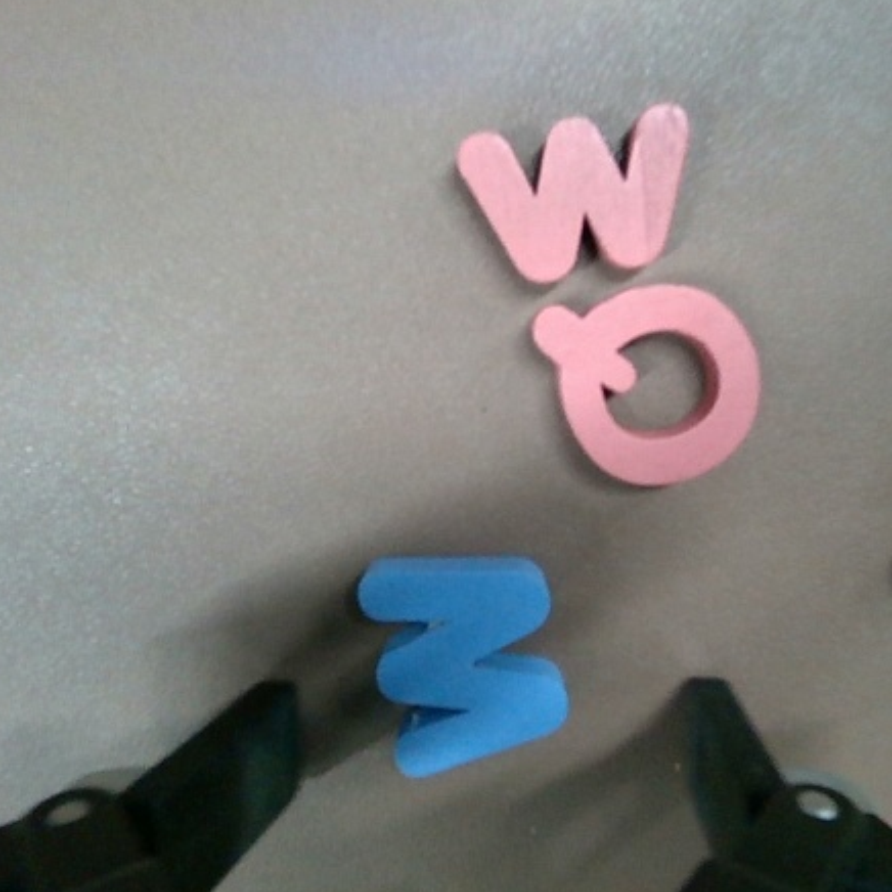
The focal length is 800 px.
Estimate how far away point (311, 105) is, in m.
0.12
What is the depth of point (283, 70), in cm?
12.4
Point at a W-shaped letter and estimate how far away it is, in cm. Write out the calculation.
Pixel: (481, 700)
Endpoints: (445, 559), (489, 753)
Apparent size = √((489 − 445)² + (753 − 559)²) = 199 px
True size ≈ 3.5 cm
Distance = focal length × true size ÷ apparent size = 800 × 3.5 ÷ 199 = 14.1 cm
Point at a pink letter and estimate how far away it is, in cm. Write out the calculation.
Pixel: (582, 346)
Endpoints: (562, 405), (757, 364)
Apparent size = √((757 − 562)² + (405 − 364)²) = 199 px
True size ≈ 3.2 cm
Distance = focal length × true size ÷ apparent size = 800 × 3.2 ÷ 199 = 12.9 cm
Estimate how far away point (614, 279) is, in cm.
13.2
